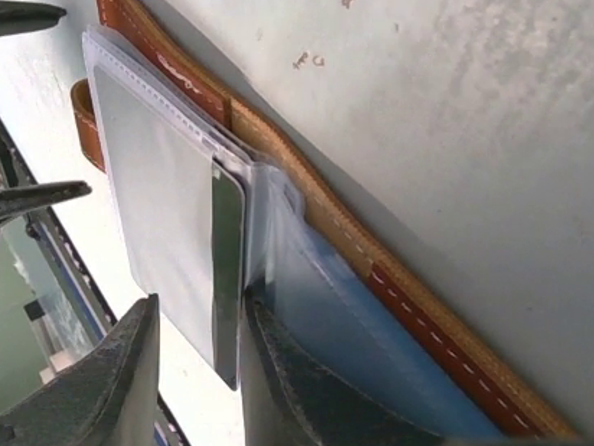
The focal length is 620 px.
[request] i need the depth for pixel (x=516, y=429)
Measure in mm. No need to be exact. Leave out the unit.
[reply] 92
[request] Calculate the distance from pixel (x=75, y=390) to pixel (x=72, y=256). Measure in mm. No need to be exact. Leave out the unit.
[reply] 338
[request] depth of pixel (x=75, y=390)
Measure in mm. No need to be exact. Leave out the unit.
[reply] 85
